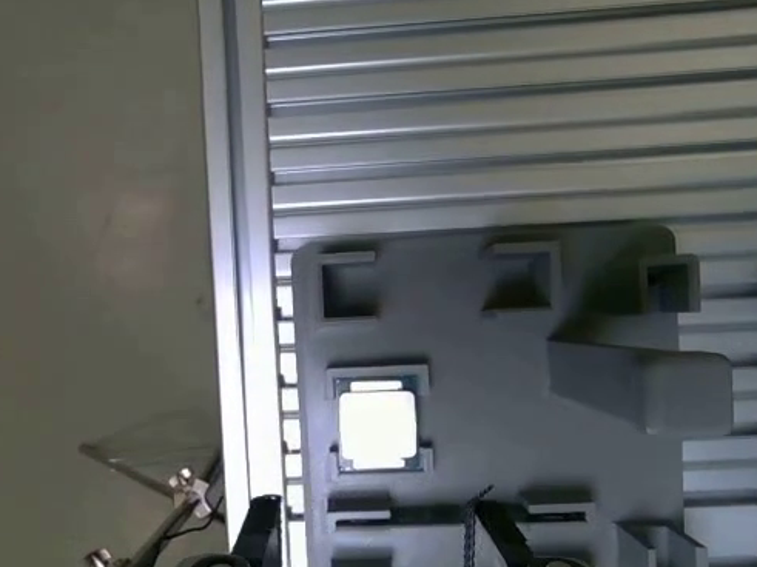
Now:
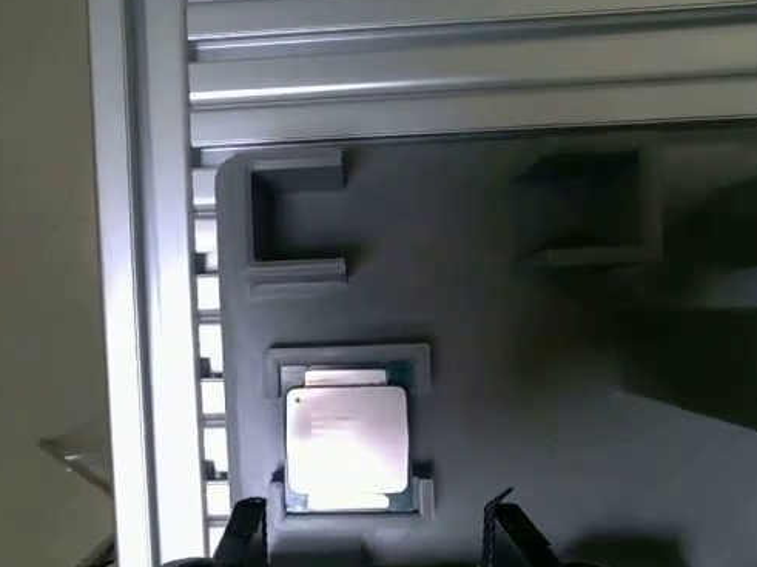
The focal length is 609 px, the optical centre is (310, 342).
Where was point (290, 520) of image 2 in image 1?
[342, 476]
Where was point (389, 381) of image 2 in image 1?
[403, 388]
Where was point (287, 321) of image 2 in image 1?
[339, 350]
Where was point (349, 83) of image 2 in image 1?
[375, 198]
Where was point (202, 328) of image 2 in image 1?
[282, 356]
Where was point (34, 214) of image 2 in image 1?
[75, 243]
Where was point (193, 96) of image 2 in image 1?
[274, 206]
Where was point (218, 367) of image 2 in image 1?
[291, 380]
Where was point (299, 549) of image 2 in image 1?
[348, 495]
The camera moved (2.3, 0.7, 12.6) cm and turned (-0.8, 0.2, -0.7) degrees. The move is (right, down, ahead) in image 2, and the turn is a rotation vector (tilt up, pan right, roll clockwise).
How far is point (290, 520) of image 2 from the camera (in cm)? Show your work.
In image 1: (342, 476)
Lens distortion: small
Without the rotation = (342, 476) rotated by (0.8, -0.2, 0.7) degrees = (338, 467)
Shift in y = 467 - 520 = -53 px
Pixels from centre = 467 - 342 = 125 px
Depth = (focal length · move down - pixels from centre · move ahead) / shift = (609 · 0.7 - 125 · 12.6) / (-53) = (426.3 - 1575) / (-53) = -1148.7 / (-53) = 21.7 cm
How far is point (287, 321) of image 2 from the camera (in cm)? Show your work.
In image 1: (339, 350)
Lens distortion: small
Without the rotation = (339, 350) rotated by (0.8, -0.2, 0.7) degrees = (337, 342)
Shift in x = 337 - 287 = 50 px
Pixels from centre = 337 - 310 = 27 px
Depth = (focal length · move right - pixels from centre · move ahead) / shift = (609 · 2.3 - 27 · 12.6) / 50 = (1400.7 - 340.2) / 50 = 1060.5 / 50 = 21.2 cm
